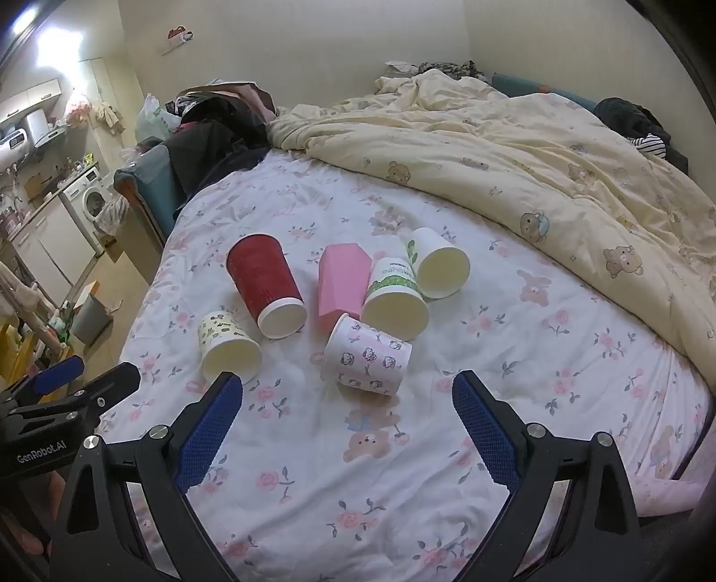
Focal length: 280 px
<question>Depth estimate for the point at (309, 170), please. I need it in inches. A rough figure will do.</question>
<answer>It's roughly 26 inches from the lens.</answer>
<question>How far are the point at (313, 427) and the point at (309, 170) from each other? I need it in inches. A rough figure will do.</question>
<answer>Estimated: 25 inches.</answer>
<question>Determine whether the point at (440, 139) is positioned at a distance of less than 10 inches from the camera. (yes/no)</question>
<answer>no</answer>
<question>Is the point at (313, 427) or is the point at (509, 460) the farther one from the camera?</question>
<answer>The point at (313, 427) is deeper.</answer>
